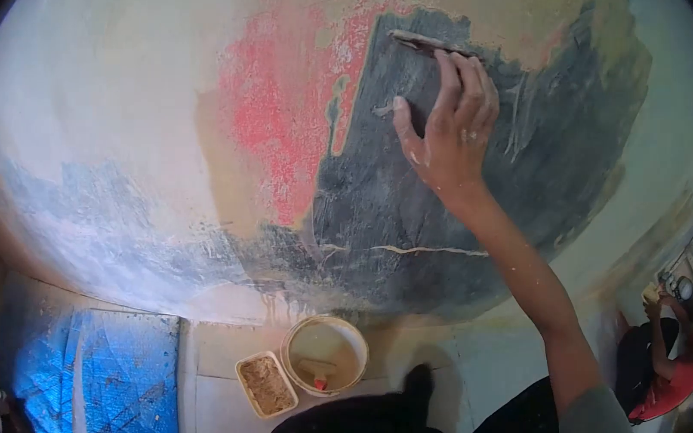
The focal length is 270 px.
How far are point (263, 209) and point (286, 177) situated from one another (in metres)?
0.07

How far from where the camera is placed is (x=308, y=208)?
36.6 centimetres

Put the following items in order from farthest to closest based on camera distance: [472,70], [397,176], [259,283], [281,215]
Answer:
[259,283], [281,215], [397,176], [472,70]

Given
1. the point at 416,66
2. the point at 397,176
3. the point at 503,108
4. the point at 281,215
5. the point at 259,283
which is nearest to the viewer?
the point at 416,66

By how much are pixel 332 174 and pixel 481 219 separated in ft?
0.61

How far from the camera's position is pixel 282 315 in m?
0.62

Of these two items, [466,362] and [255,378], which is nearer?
[255,378]

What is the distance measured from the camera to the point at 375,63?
0.742 feet

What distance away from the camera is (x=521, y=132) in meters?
0.28

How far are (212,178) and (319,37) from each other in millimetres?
218

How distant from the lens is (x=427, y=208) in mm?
378

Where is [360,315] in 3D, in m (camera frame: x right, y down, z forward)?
(0.036, 0.257, 0.655)

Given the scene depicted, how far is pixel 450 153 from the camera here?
0.25 metres

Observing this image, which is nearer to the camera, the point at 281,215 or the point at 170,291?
the point at 281,215

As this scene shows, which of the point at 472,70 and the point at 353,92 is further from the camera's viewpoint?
the point at 353,92

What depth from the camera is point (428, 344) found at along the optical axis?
2.370ft

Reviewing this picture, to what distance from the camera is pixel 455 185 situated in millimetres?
268

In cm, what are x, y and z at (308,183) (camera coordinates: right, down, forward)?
(-4.8, -4.2, 33.3)

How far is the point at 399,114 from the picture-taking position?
0.25 metres

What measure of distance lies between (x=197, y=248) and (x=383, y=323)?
542mm

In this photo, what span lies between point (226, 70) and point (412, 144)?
20.5 cm

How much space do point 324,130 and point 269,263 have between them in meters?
0.27

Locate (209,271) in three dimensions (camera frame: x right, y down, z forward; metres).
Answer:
(-0.275, 0.107, 0.471)
